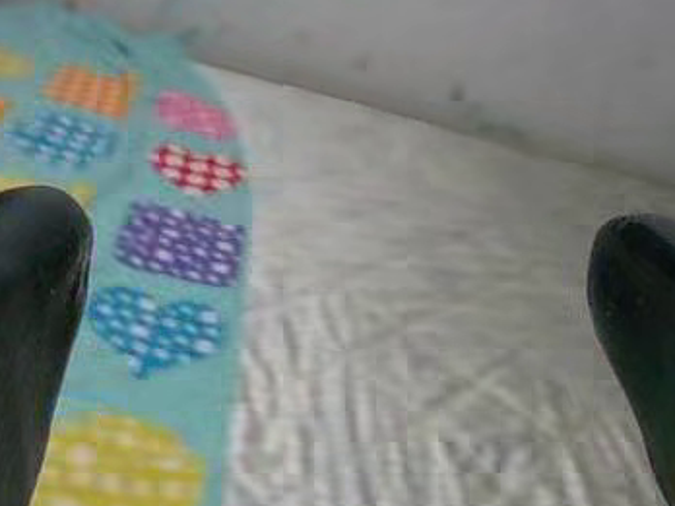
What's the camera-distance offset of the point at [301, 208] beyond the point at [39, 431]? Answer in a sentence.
Along the optical axis, the point at [301, 208] is offset behind the point at [39, 431] by 84.7cm.
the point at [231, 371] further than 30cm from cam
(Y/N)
Y
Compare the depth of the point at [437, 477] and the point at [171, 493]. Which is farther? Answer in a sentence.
Between the point at [437, 477] and the point at [171, 493], the object deeper in the scene is the point at [437, 477].
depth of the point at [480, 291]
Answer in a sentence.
The range from the camera to the point at [480, 291] is 89.7cm.
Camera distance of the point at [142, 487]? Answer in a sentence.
The depth of the point at [142, 487] is 52.4cm.
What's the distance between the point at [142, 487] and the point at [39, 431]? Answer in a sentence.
The distance separating the point at [142, 487] and the point at [39, 431] is roughly 46.8cm.
